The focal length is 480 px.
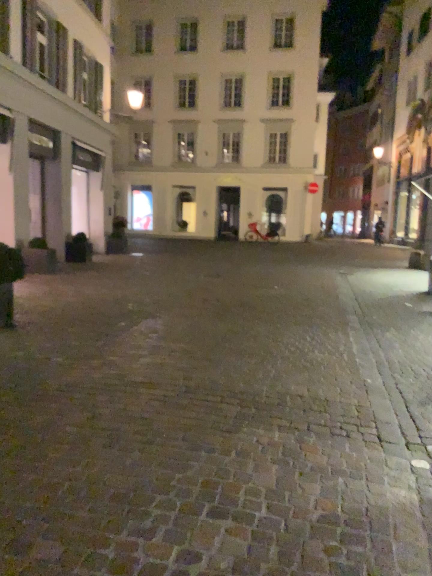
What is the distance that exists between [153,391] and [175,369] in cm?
53

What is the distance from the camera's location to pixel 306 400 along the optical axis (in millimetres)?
3578

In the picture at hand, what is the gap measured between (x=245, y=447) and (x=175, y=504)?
67cm

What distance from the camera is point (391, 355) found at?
4793 millimetres

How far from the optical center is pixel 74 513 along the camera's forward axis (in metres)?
2.18

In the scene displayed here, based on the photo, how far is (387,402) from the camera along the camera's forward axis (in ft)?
11.9

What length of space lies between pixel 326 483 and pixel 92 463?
124 cm

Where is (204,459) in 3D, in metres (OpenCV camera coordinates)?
(-0.06, 0.98, 2.67)

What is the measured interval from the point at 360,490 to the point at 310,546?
54cm

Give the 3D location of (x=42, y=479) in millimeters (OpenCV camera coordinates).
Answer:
(-871, 999, 2439)

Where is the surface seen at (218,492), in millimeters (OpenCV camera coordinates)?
(15, 1029, 2352)

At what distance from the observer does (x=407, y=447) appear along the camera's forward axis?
294cm

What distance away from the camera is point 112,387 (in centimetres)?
369

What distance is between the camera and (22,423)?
3.08 metres

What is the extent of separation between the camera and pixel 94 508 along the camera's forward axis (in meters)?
2.21

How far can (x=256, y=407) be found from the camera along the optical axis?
3.41 metres
